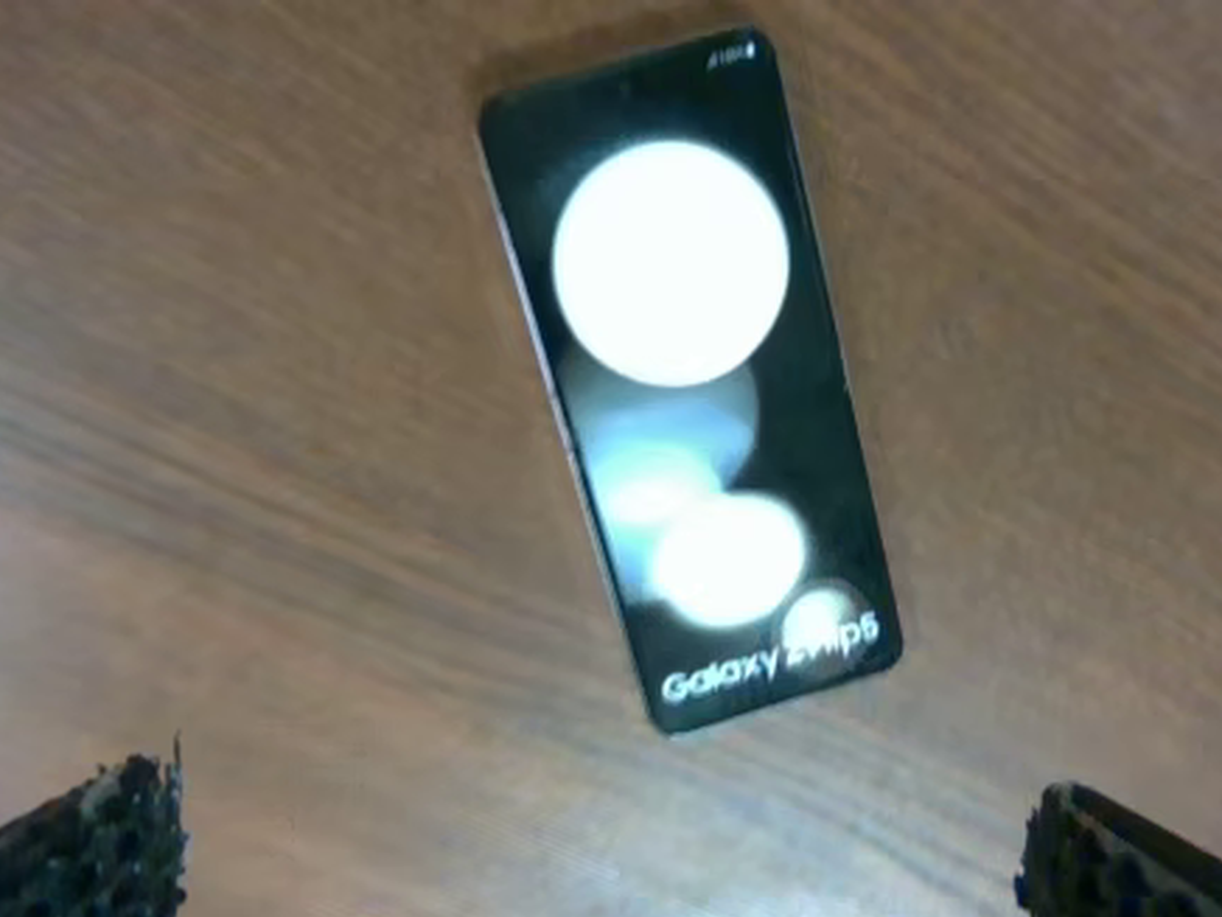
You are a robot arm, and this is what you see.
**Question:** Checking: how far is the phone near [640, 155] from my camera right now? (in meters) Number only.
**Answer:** 0.226

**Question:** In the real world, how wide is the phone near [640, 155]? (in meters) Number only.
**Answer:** 0.076

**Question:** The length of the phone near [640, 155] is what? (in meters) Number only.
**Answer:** 0.173

